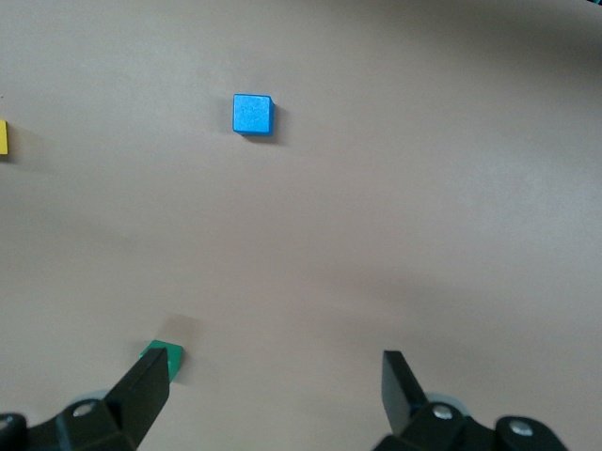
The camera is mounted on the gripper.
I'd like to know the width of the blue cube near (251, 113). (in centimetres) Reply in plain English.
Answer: The breadth of the blue cube near (251, 113) is about 5.5 cm.
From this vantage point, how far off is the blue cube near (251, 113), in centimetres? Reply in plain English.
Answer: The blue cube near (251, 113) appears at a camera distance of 47.9 cm.
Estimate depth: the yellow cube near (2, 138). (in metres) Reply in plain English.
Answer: Relative to the camera, the yellow cube near (2, 138) sits at a depth of 0.532 m.
